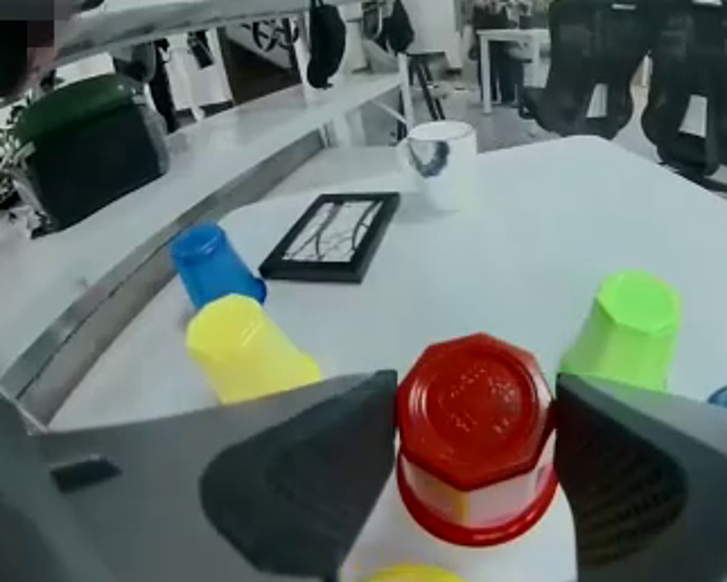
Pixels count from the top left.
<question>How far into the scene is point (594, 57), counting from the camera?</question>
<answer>90.9 cm.</answer>
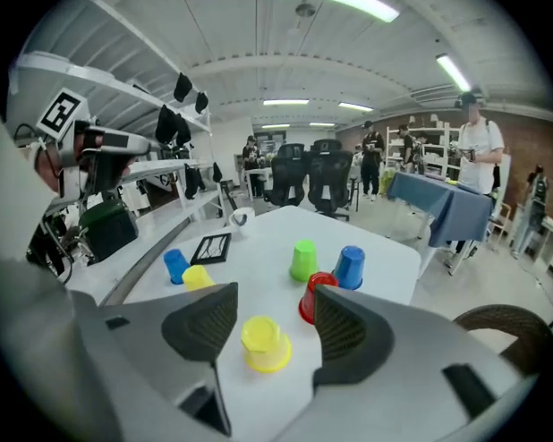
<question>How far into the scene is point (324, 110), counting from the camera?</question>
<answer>419.6 cm.</answer>
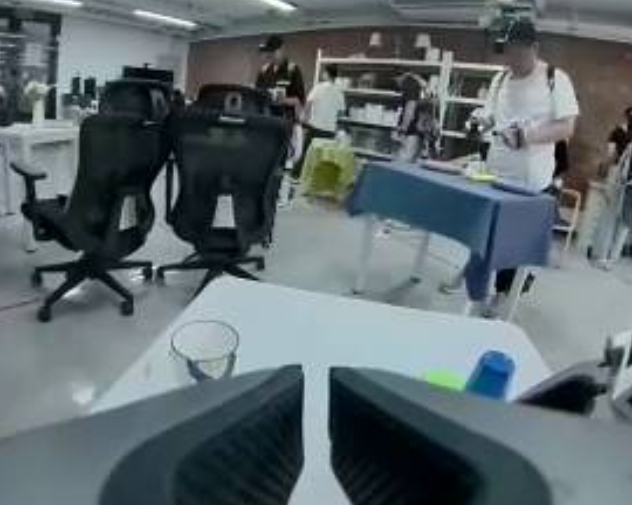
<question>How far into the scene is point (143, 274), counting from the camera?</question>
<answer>194.2 cm.</answer>
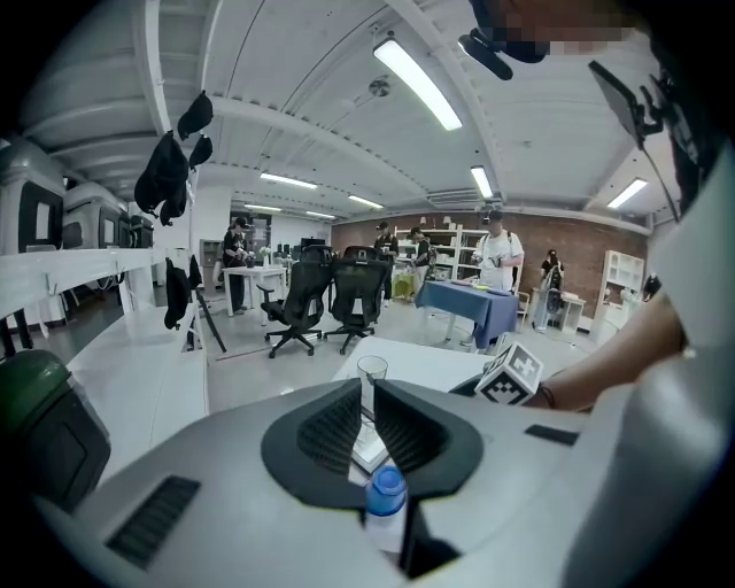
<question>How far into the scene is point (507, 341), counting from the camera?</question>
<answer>215.7 cm.</answer>
